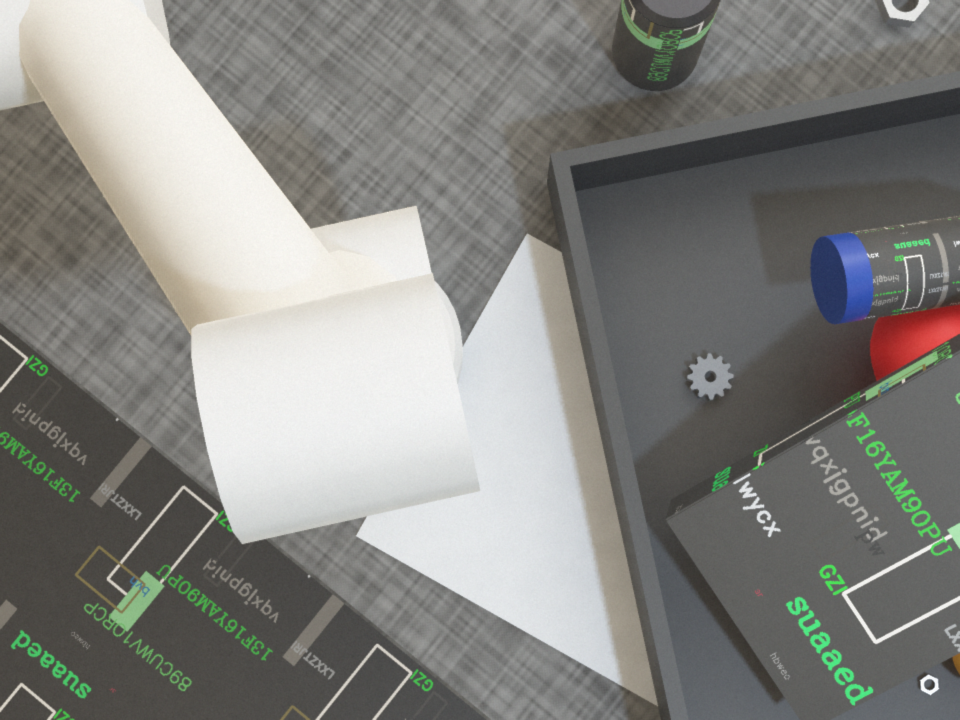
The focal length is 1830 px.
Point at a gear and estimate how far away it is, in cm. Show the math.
Pixel: (716, 371)
Opposite edges: (696, 364), (722, 390)
Size in pixels = sqrt((722 - 696)**2 + (390 - 364)**2) = 37 px
Physical size ~ 2.2 cm
Depth = focal length * physical size / size in pixels = 1830 * 2.2 / 37 = 108.8 cm
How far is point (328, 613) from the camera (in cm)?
185.4
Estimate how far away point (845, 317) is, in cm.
98.8
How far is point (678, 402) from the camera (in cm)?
108.3
